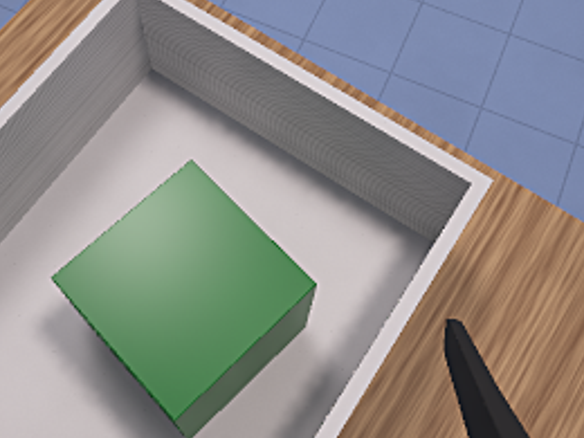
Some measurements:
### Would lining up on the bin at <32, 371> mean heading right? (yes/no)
No

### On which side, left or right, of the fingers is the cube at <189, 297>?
Left

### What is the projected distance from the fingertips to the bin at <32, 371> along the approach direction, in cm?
12.0cm

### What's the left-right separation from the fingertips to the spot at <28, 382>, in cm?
7.0cm left

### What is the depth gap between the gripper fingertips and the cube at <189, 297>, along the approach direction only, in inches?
3.6in

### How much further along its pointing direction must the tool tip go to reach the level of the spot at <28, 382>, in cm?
11.7cm

